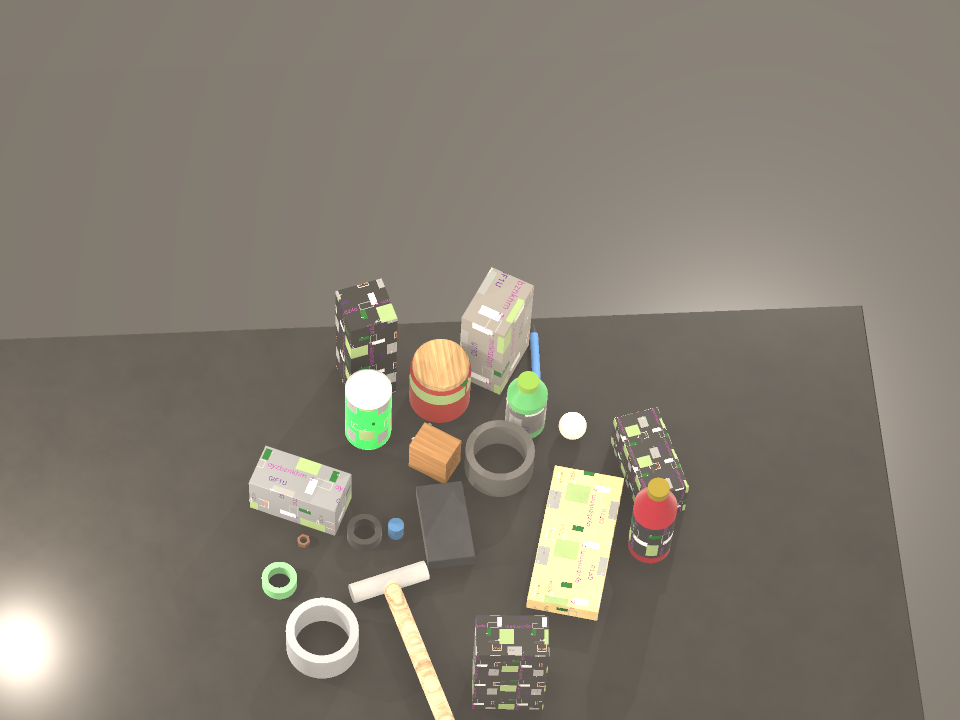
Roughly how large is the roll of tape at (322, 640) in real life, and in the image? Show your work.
Physical span: about 10.9 cm
Edge pixels: (322, 598), (322, 678)
Apparent span = 678 - 598 = 80 px
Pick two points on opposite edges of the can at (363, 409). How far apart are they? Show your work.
Physical span: about 6.4 cm
Edge pixels: (345, 409), (391, 409)
Apparent span = 391 - 345 = 46 px
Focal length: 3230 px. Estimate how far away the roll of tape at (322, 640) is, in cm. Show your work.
Distance = focal length * physical span / apparent span = 3230 * 10.9 / 80 = 440.1 cm
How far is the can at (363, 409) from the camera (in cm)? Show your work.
Distance = focal length * physical span / apparent span = 3230 * 6.4 / 46 = 449.4 cm
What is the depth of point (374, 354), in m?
4.531
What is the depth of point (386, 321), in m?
4.467
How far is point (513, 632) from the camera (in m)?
4.264
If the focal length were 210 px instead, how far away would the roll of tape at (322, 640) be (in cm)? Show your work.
Distance = focal length * physical span / apparent span = 210 * 10.9 / 80 = 28.6 cm
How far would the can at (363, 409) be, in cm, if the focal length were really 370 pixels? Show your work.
Distance = focal length * physical span / apparent span = 370 * 6.4 / 46 = 51.5 cm
